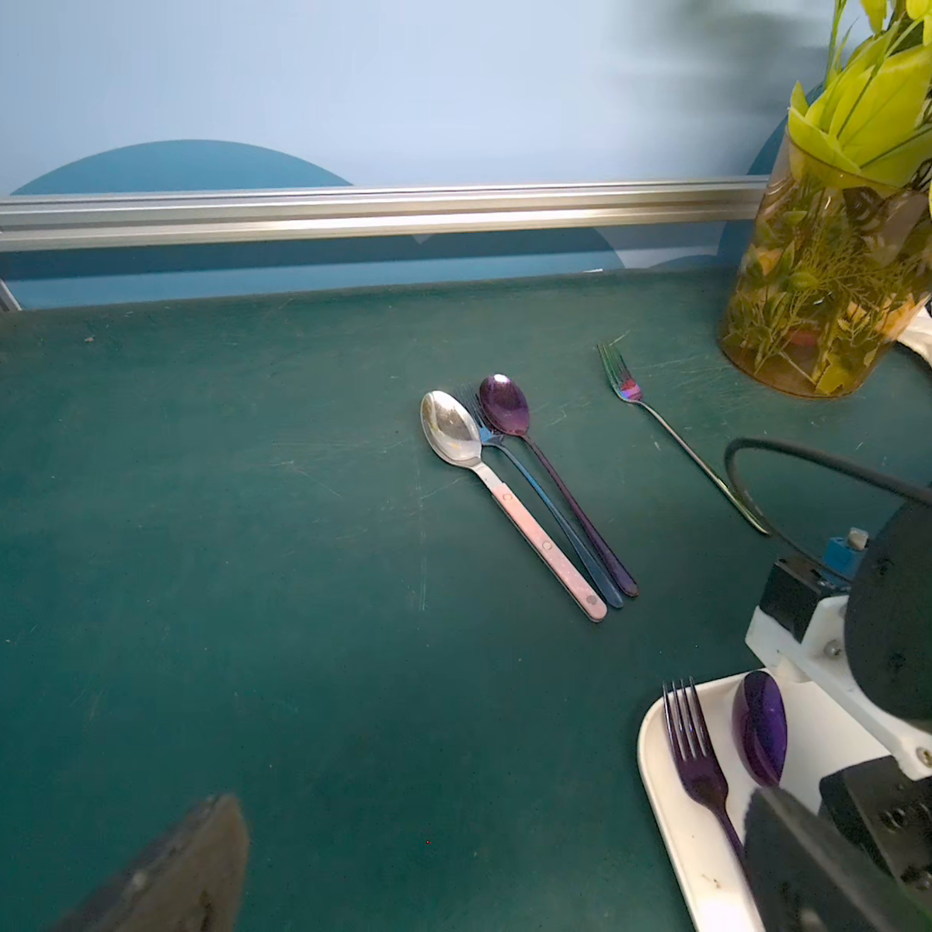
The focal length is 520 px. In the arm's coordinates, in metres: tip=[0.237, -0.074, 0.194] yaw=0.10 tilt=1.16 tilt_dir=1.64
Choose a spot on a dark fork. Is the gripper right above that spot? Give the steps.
Dark fork: pixel (613, 598)
Going straight down, the gripper lands at: (469, 890)
Error right in the picture: about 0.088 m
Error up in the picture: about 0.142 m
Picture right, in the arm's axes = (cos(yaw), sin(yaw)) = (cos(0.10), sin(0.10)) = (0.995, 0.100)
Picture up, in the arm's axes = (-sin(yaw), cos(yaw)) = (-0.100, 0.995)
Move = error right * picture right + error up * picture up = 0.088 * (0.995, 0.100) + 0.142 * (-0.100, 0.995) = (0.073, 0.150) m
Target = tip + move = (0.237, -0.074) + (0.073, 0.150) = (0.310, 0.076) m
Distance to move = sqrt(0.073^2 + 0.150^2) = 0.167 m
Lined up (within 0.02 m)? 0.167 >= 0.02, so no
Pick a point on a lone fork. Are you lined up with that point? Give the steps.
Lone fork: pixel (620, 380)
Going straight down, the gripper lands at: (469, 890)
Error right in the picture: about 0.123 m
Error up in the picture: about 0.342 m
Picture right, in the arm's axes = (cos(yaw), sin(yaw)) = (cos(0.10), sin(0.10)) = (0.995, 0.100)
Picture up, in the arm's axes = (-sin(yaw), cos(yaw)) = (-0.100, 0.995)
Move = error right * picture right + error up * picture up = 0.123 * (0.995, 0.100) + 0.342 * (-0.100, 0.995) = (0.088, 0.353) m
Target = tip + move = (0.237, -0.074) + (0.088, 0.353) = (0.325, 0.279) m
Distance to move = sqrt(0.088^2 + 0.353^2) = 0.364 m
Lined up (within 0.02 m)? 0.364 >= 0.02, so no
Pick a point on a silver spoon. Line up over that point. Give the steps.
Silver spoon: pixel (451, 427)
Going straight down, the gripper lands at: (469, 890)
Error right in the picture: about -0.022 m
Error up in the picture: about 0.261 m
Picture right, in the arm's axes = (cos(yaw), sin(yaw)) = (cos(0.10), sin(0.10)) = (0.995, 0.100)
Picture up, in the arm's axes = (-sin(yaw), cos(yaw)) = (-0.100, 0.995)
Move = error right * picture right + error up * picture up = -0.022 * (0.995, 0.100) + 0.261 * (-0.100, 0.995) = (-0.048, 0.257) m
Target = tip + move = (0.237, -0.074) + (-0.048, 0.257) = (0.189, 0.183) m
Distance to move = sqrt((-0.048)^2 + 0.257^2) = 0.261 m
Lined up to begin with (within 0.02 m)? 0.261 >= 0.02, so no
